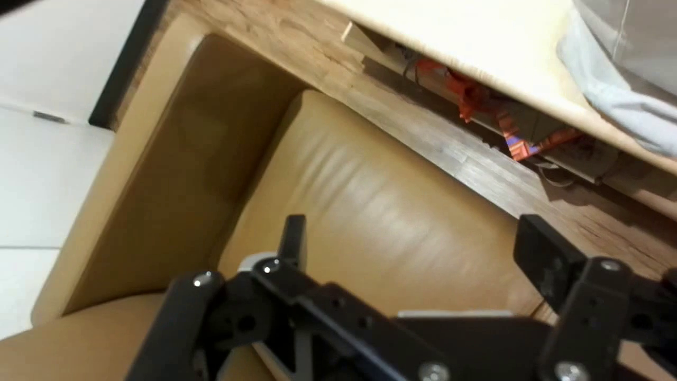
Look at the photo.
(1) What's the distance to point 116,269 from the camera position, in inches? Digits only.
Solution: 30.4
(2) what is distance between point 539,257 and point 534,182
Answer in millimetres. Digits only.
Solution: 941
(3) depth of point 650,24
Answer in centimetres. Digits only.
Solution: 36.5
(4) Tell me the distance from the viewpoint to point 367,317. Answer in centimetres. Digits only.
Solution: 8.7
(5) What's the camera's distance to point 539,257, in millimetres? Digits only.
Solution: 143
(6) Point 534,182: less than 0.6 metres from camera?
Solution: no
